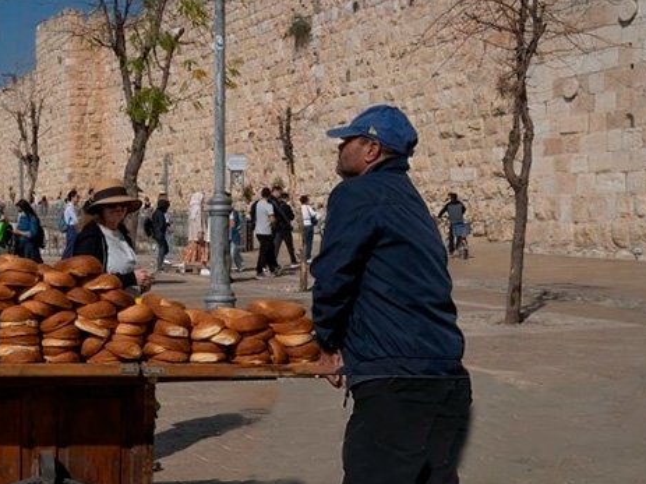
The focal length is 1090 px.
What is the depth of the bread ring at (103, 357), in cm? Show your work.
Edges: (86, 360), (119, 359)
True size: about 12.2 cm
Apparent size = sqrt((119 - 86)^2 + (360 - 359)^2) = 33 px
Depth = focal length * true size / apparent size = 1090 * 12.2 / 33 = 403.0 cm
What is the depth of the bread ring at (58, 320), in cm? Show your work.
Edges: (39, 327), (76, 314)
True size: about 14.5 cm
Apparent size = sqrt((76 - 39)^2 + (327 - 314)^2) = 39 px
Depth = focal length * true size / apparent size = 1090 * 14.5 / 39 = 405.3 cm
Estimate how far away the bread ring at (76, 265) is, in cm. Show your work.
Edges: (53, 267), (103, 267)
True size: about 20.1 cm
Apparent size = 103 - 53 = 50 px
Depth = focal length * true size / apparent size = 1090 * 20.1 / 50 = 438.2 cm
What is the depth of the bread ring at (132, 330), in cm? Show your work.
Edges: (115, 328), (147, 331)
True size: about 11.9 cm
Apparent size = sqrt((147 - 115)^2 + (331 - 328)^2) = 32 px
Depth = focal length * true size / apparent size = 1090 * 11.9 / 32 = 405.3 cm
